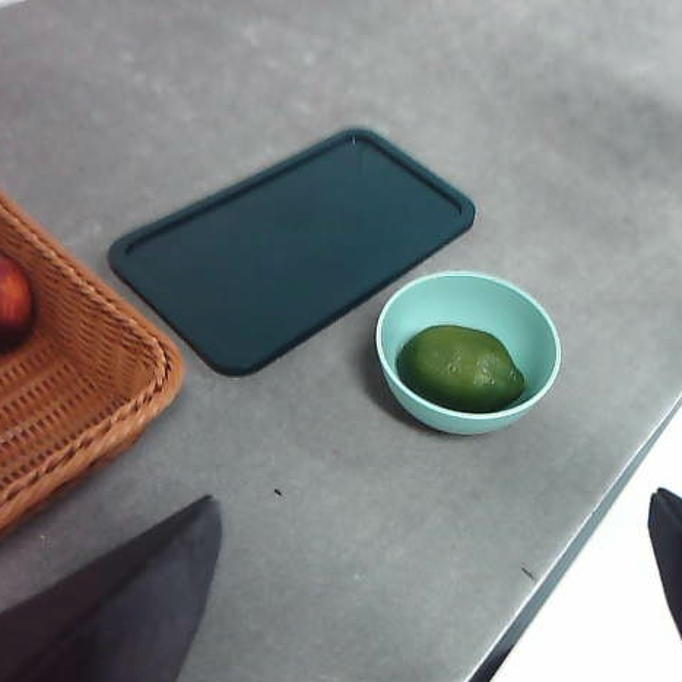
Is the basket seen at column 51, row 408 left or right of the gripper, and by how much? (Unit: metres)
Left by 0.242 m
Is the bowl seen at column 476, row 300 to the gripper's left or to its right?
Right
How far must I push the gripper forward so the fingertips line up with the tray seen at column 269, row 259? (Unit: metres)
0.411 m
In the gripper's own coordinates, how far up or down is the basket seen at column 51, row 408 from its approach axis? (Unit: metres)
Down by 0.108 m
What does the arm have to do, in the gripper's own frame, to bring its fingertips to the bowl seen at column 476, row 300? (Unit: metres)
Right by 0.027 m / down by 0.061 m / forward by 0.352 m
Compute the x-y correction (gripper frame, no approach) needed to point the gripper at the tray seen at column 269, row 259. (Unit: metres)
Left by 0.134 m / down by 0.044 m
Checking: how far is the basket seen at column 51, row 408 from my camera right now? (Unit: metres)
0.417 m
